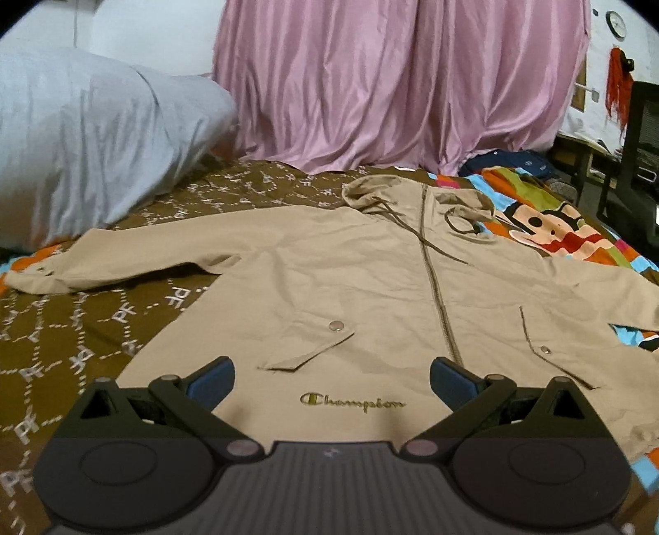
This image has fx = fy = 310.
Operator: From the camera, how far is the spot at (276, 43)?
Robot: approximately 86.5 cm
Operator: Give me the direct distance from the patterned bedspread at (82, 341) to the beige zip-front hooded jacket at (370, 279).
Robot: approximately 35.0 cm
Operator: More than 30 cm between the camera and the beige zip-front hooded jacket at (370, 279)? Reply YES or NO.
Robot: YES
